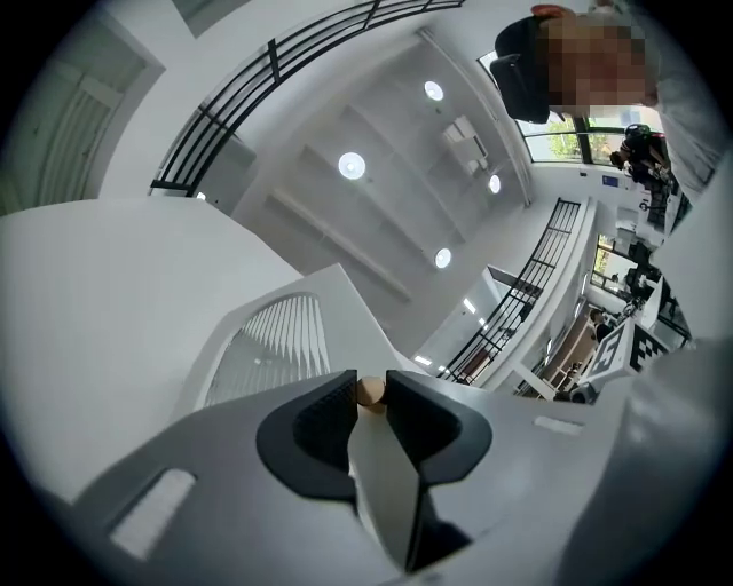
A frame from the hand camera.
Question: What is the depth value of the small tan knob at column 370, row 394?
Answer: 0.10m.

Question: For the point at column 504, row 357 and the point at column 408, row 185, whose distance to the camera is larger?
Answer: The point at column 408, row 185.

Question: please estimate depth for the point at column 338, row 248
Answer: 4.31m.

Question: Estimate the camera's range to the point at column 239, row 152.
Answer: 2.31m.

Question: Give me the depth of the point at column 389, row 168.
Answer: 3.71m.

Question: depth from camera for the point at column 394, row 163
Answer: 3.67m.

